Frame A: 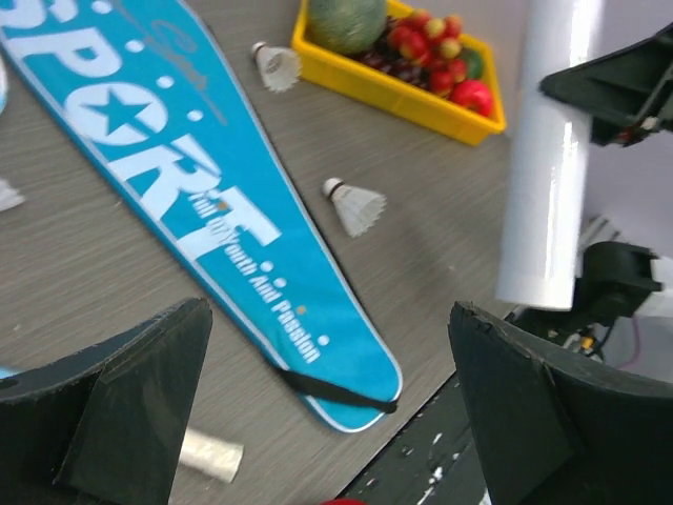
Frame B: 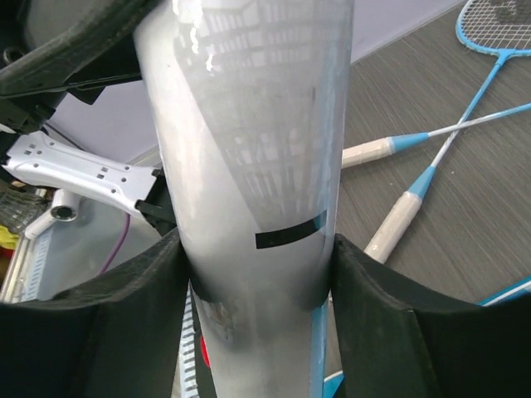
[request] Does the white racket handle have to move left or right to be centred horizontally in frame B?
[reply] left
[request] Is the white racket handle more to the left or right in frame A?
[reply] left
